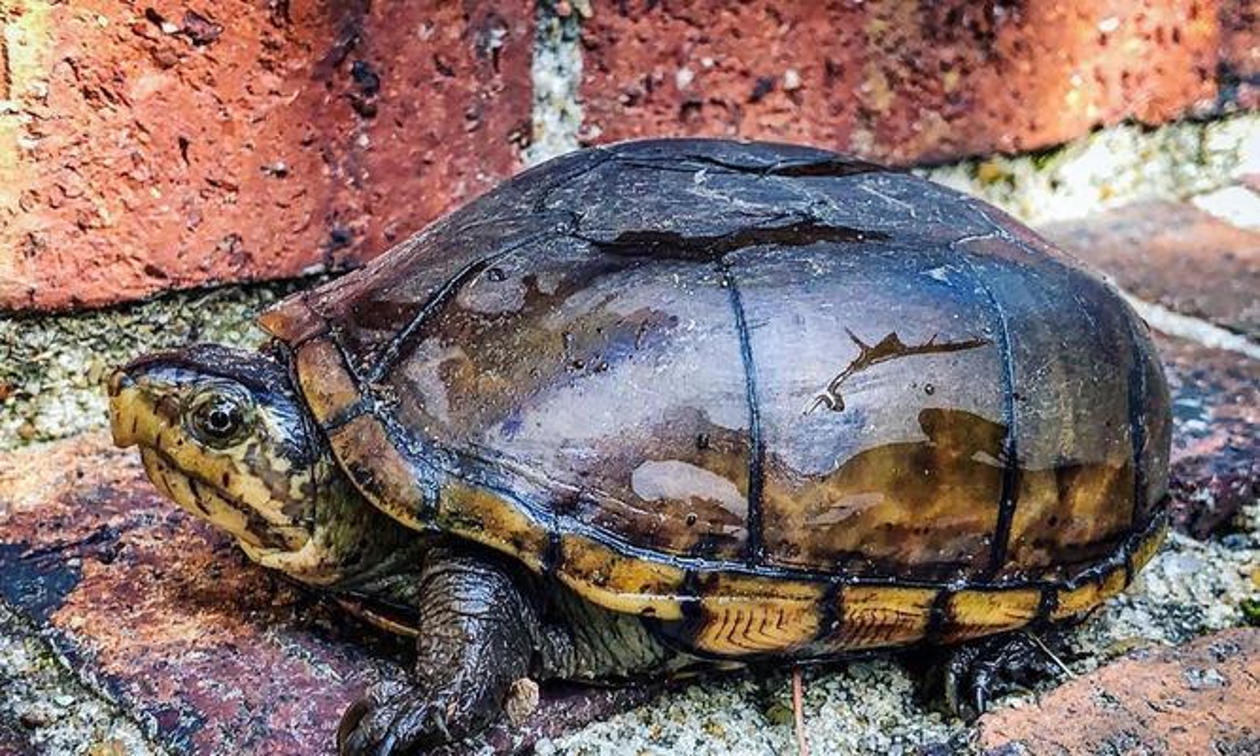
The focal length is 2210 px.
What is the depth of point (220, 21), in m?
0.269
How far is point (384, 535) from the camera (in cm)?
25.5
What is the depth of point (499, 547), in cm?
24.0
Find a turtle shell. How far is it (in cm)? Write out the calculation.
Pixel: (754, 397)
Opposite edges: (263, 322), (1162, 458)
Size in pixels = √((1162 − 263)² + (458 − 322)²) = 909 px
Real size ≈ 10.2 cm
Depth = focal length × real size ÷ size in pixels = 2210 × 10.2 ÷ 909 = 24.8 cm
